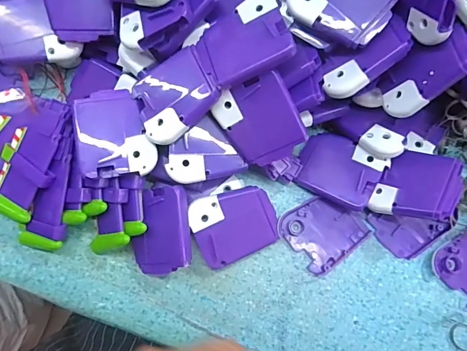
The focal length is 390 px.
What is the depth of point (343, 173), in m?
0.293
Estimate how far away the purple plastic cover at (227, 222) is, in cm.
29.1
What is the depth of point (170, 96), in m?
0.264
